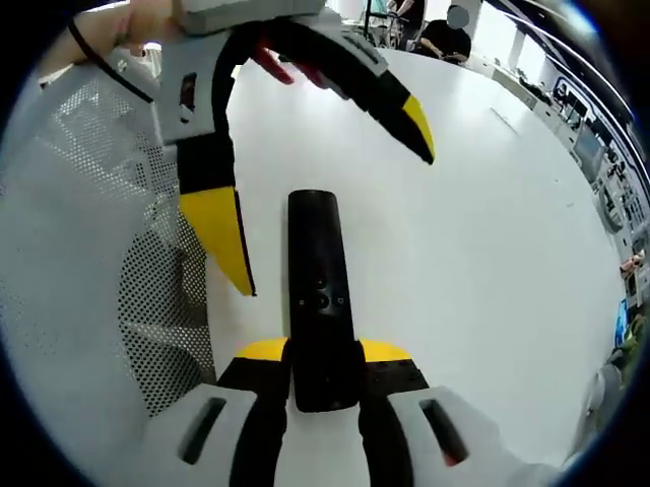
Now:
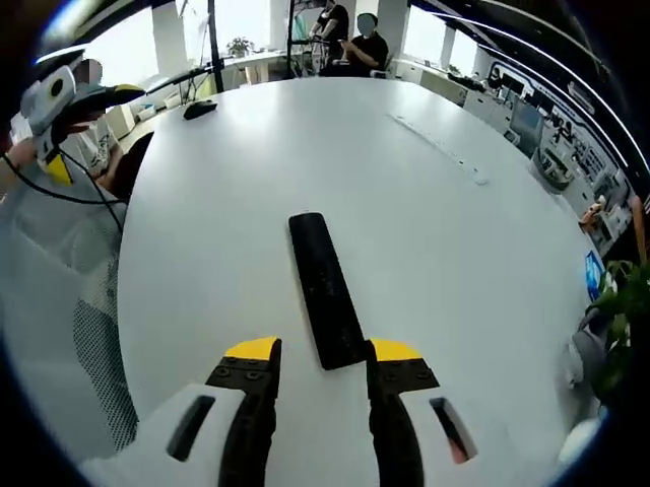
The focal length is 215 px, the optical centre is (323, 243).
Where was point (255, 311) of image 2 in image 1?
[439, 296]
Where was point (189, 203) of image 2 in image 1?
[324, 143]
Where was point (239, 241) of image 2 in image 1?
[410, 207]
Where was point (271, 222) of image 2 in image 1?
[440, 193]
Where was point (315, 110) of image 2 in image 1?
[432, 84]
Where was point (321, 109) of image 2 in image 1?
[437, 85]
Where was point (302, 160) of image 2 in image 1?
[446, 134]
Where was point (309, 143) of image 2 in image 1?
[444, 118]
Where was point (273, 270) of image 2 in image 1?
[453, 249]
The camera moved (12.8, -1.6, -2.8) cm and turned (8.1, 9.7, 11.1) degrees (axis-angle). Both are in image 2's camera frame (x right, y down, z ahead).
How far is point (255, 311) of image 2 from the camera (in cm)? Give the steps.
In image 1: (439, 296)
Lens distortion: too large to triangulate
Depth ≈ 17.3 cm
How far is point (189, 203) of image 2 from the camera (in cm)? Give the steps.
In image 1: (324, 143)
Lens distortion: too large to triangulate
Depth ≈ 24.5 cm
